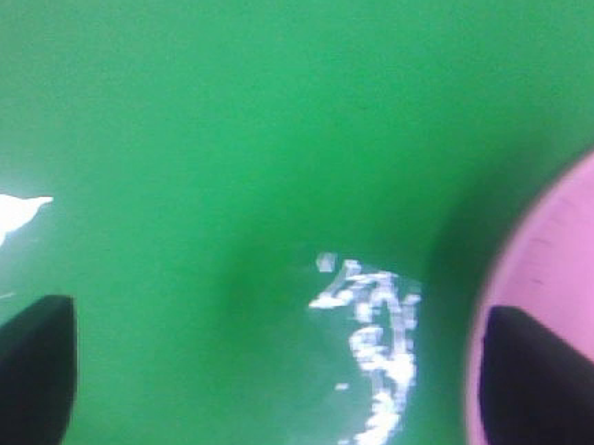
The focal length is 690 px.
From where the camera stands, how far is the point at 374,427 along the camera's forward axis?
0.818 ft

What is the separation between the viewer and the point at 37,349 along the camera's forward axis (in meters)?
0.101

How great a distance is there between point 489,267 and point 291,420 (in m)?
0.089

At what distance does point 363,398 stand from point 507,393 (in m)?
0.126

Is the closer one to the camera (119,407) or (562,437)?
(562,437)

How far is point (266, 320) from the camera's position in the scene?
0.245 metres

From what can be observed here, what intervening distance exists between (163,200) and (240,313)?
0.048m

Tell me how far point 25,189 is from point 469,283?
0.159 meters

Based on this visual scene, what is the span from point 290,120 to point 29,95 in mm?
90

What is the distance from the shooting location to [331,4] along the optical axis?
24.3cm

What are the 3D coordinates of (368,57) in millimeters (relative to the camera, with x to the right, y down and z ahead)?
(26, -60, 245)

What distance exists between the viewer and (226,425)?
244 millimetres

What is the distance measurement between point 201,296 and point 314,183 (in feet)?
0.184

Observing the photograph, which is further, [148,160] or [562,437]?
[148,160]

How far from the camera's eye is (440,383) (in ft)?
0.824

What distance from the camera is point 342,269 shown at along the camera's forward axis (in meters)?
0.247

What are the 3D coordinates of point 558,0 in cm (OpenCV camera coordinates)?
(9.6, -8.2, 25.2)

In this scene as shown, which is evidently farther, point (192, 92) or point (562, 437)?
point (192, 92)

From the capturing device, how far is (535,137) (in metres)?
0.252

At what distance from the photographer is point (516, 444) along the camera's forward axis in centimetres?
12.4

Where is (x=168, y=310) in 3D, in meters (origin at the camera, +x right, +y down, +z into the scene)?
(-0.044, 0.030, 0.241)
